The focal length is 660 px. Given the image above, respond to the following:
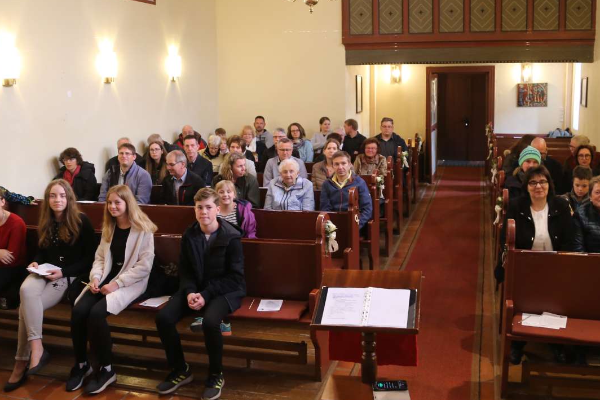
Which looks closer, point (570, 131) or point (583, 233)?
point (583, 233)

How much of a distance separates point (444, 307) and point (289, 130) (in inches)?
188

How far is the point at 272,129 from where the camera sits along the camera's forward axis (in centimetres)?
1102

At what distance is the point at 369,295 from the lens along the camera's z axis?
2.49 m

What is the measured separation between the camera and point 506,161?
721cm

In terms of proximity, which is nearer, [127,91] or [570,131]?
[127,91]

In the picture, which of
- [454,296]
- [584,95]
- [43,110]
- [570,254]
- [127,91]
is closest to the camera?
[570,254]

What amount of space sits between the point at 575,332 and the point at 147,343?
276 cm

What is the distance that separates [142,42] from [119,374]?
559cm

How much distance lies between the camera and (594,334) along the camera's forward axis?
3844mm

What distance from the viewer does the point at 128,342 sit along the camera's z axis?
4624 mm

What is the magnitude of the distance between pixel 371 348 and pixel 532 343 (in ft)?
8.59

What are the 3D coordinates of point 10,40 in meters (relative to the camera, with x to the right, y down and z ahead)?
(-2.91, -1.61, 6.70)

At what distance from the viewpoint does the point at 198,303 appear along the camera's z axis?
14.1 ft

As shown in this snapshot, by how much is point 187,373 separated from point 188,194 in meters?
2.22

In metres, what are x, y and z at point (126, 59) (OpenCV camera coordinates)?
(-2.27, -1.85, 8.66)

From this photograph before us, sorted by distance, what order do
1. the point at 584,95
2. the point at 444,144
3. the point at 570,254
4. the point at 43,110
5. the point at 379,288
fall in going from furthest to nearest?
the point at 444,144
the point at 584,95
the point at 43,110
the point at 570,254
the point at 379,288

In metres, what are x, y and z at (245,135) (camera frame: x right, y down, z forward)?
(-0.76, -0.90, 9.13)

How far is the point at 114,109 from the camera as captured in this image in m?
8.45

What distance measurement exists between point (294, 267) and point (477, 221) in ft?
16.3

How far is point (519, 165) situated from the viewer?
674 centimetres

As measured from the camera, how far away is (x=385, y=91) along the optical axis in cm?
1497

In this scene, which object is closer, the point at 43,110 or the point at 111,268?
the point at 111,268
